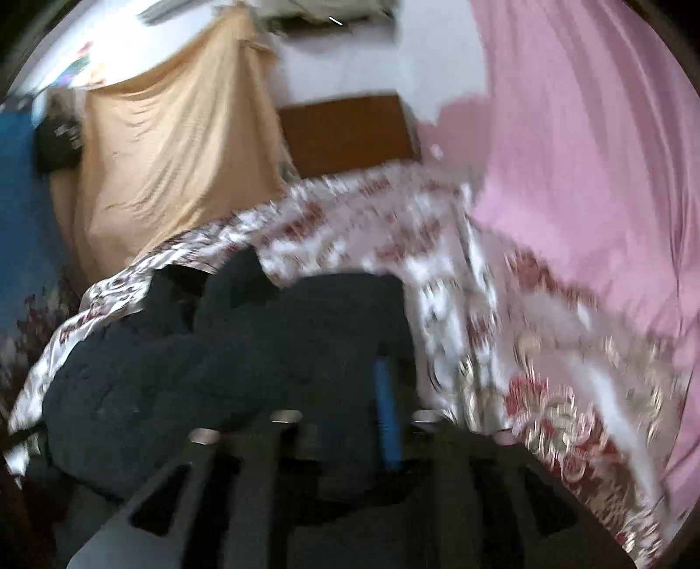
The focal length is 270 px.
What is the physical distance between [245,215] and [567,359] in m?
1.139

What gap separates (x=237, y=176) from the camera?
110.3 cm

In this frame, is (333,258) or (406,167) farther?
(406,167)

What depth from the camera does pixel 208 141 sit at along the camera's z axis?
95.8cm

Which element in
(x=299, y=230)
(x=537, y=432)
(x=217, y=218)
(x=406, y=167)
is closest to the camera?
(x=537, y=432)

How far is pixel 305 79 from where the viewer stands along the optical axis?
1.175 meters

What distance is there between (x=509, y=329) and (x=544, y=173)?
1.371 ft

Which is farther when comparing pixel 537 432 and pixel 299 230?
pixel 299 230

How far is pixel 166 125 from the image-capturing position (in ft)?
2.974

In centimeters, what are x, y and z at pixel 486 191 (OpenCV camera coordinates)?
(29.0, -22.6, 49.7)

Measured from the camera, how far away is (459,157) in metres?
1.047

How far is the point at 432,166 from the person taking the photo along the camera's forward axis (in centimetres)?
105.9

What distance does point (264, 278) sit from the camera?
0.355 m

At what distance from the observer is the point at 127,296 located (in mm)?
476

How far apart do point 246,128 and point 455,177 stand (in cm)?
105.9

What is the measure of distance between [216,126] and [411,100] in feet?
3.634

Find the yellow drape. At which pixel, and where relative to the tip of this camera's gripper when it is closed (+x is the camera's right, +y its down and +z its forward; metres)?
(175, 145), offset (-0.833, -0.750, 0.788)

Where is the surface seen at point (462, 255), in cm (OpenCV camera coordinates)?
(15.1, -5.6, 34.5)
